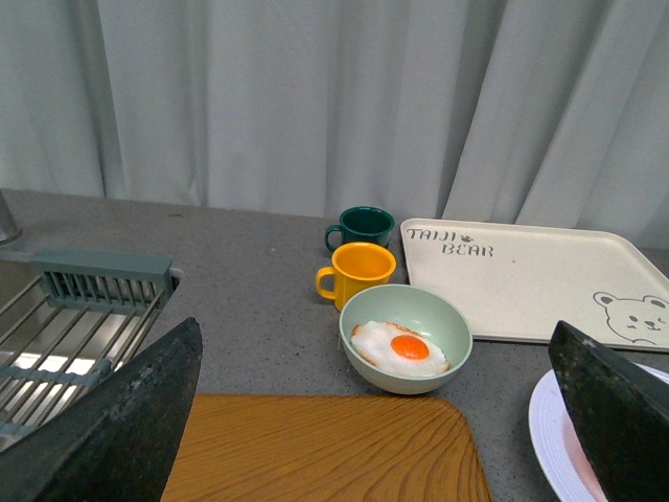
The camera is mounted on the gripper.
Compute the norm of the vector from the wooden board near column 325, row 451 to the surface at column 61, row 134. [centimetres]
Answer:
66.3 cm
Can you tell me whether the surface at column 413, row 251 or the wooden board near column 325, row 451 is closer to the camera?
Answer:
the wooden board near column 325, row 451
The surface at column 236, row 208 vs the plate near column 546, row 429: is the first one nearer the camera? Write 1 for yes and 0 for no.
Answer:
0
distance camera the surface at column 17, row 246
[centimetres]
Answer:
62.4 cm
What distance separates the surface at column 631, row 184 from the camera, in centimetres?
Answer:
64.5 cm
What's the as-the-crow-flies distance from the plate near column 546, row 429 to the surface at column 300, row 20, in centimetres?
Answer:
55.3 cm
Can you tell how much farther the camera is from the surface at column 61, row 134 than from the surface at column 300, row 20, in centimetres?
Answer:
13.1 cm
